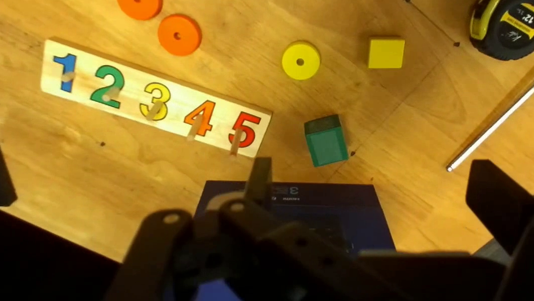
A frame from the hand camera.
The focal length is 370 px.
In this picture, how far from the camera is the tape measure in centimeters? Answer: 31.2
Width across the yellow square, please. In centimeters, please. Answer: 3.3
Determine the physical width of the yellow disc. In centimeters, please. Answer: 3.6
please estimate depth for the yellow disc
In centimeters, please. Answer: 35.1
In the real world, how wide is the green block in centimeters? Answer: 3.8
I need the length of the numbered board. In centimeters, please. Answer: 21.8
